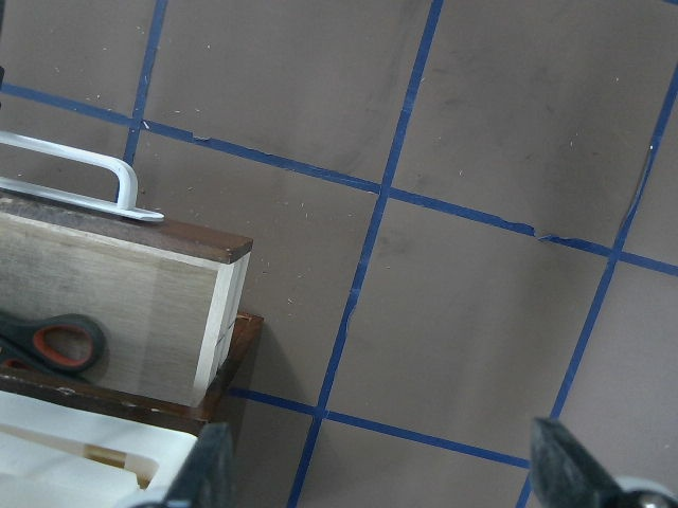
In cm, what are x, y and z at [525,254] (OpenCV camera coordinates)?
(18.3, -0.1, 48.6)

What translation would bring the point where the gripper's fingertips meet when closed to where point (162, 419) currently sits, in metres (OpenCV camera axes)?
(-0.116, 0.038, 0.126)

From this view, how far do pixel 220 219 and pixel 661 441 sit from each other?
0.516 metres

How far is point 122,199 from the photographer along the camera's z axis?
1.184 feet

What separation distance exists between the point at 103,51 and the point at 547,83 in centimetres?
41.3

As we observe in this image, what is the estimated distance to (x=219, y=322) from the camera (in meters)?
0.329

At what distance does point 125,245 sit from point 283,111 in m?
0.196

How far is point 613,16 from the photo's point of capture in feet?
1.475

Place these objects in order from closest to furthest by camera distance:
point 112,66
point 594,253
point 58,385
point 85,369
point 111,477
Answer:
point 111,477 → point 58,385 → point 85,369 → point 112,66 → point 594,253

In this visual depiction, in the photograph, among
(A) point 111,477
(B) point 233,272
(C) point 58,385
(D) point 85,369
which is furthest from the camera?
(D) point 85,369

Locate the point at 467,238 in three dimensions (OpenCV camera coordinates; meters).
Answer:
(0.125, -0.017, 0.483)

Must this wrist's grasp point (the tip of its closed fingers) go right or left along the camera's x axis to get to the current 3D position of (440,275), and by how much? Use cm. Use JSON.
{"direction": "right", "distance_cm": 8.7}

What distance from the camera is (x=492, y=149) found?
469 mm

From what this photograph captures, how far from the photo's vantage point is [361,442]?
0.518 meters

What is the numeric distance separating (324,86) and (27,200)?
0.264 m

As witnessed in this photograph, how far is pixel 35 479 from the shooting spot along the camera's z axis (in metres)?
0.229

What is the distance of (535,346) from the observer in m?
0.502

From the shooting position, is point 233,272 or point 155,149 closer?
point 233,272

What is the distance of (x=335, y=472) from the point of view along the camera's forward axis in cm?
52.3

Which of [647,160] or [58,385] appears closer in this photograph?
[58,385]

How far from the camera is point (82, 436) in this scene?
0.262 meters

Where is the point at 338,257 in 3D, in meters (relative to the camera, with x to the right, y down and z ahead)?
(-0.002, 0.002, 0.486)

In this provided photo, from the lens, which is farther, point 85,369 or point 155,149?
point 155,149

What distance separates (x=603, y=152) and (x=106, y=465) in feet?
1.566

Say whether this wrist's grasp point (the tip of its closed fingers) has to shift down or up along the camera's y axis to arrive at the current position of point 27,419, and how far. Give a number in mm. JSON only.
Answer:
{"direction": "down", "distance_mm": 31}

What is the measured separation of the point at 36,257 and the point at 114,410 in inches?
5.73

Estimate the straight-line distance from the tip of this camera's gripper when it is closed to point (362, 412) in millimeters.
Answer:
368
